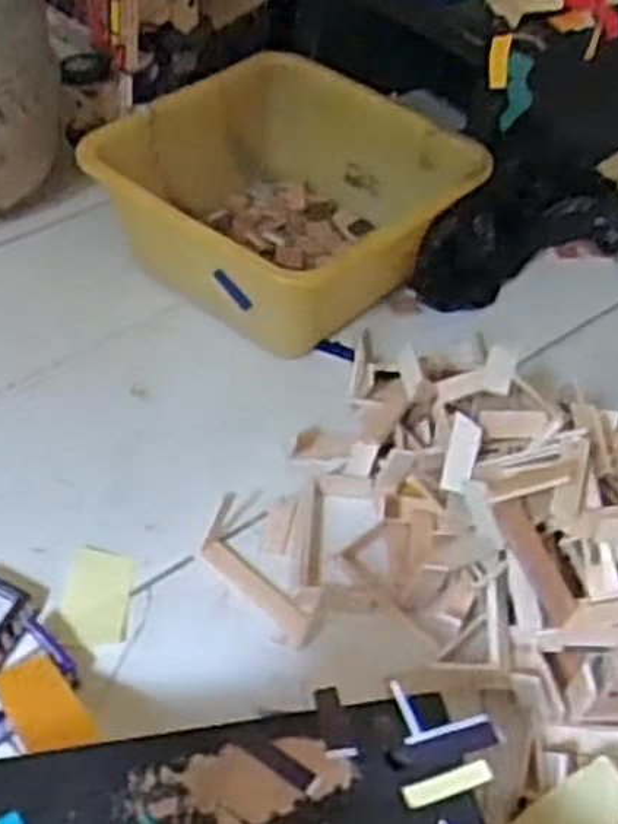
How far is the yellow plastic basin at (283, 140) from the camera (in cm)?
93.8
